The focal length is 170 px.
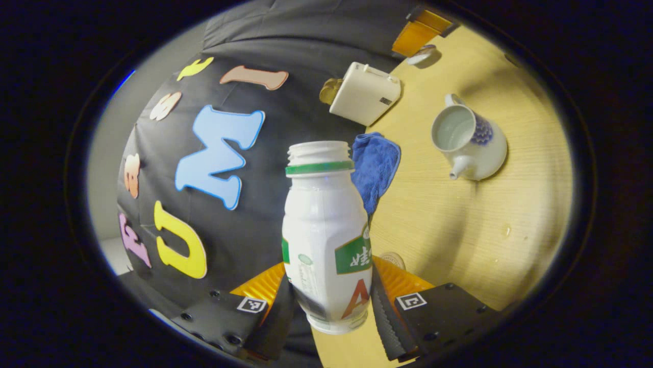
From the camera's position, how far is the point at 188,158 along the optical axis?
0.48 meters

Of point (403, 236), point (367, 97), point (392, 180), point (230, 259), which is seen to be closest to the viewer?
point (403, 236)

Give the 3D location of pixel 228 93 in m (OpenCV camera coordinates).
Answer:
(-0.445, -0.479, 0.514)

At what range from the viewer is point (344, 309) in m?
0.08

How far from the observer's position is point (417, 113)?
321 millimetres

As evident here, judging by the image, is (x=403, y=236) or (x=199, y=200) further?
(x=199, y=200)

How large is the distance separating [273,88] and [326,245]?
0.73 meters

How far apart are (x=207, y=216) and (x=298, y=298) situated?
0.60 m

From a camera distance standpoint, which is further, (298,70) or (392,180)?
(298,70)

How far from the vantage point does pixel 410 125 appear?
13.53 inches

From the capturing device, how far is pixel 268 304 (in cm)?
6.4

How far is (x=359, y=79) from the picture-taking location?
378 millimetres

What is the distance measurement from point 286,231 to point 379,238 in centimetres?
29.2

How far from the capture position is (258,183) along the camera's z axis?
0.53m

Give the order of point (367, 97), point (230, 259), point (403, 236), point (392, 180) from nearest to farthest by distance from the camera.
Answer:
1. point (403, 236)
2. point (392, 180)
3. point (367, 97)
4. point (230, 259)

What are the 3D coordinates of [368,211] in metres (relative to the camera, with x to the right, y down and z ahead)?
(0.100, 0.069, 0.389)

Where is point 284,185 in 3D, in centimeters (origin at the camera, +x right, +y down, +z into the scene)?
(-14.8, -0.8, 54.6)

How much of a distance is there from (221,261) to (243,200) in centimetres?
32.0

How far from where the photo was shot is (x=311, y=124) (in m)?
0.57

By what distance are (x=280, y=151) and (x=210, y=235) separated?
46.4 cm

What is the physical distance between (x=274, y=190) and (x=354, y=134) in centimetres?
38.1

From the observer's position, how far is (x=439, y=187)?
218 mm

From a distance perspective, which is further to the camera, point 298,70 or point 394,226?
point 298,70
